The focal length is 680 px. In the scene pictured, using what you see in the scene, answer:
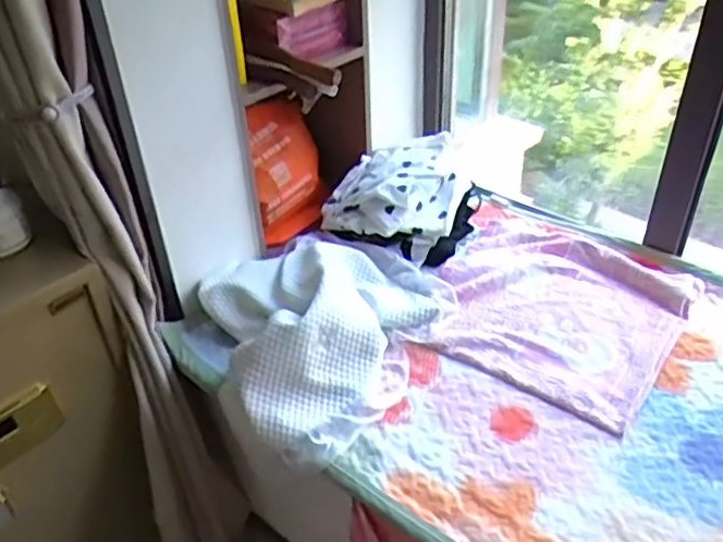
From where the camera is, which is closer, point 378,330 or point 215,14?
point 215,14

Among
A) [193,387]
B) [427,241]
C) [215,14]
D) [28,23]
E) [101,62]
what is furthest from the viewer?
[427,241]

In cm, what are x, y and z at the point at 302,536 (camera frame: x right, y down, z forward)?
(-11.6, 52.1, 133.8)

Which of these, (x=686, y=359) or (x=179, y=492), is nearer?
(x=686, y=359)

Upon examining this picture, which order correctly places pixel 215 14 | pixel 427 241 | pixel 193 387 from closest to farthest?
pixel 215 14
pixel 193 387
pixel 427 241

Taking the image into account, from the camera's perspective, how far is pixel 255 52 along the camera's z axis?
136.8 cm

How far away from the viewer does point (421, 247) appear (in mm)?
1512

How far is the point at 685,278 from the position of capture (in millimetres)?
1373

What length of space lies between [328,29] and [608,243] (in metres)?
0.78

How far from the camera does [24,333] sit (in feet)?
3.84

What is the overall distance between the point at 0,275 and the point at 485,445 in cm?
87.7

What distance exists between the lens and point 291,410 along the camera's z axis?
3.740 ft

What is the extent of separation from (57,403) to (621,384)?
996 millimetres

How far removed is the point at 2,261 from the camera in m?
1.19

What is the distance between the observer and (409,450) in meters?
1.10

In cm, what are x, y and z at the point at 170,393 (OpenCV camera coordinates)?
(-36.1, 23.2, 130.1)

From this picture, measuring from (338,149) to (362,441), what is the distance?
80.7 cm

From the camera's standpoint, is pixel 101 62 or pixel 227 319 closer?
pixel 101 62

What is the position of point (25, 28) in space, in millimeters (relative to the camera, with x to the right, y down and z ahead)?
(-457, -330, 943)

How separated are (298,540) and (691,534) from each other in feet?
2.51

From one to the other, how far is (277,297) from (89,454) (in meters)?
0.44

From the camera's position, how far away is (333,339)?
3.901 ft

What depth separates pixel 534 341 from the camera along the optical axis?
50.41 inches
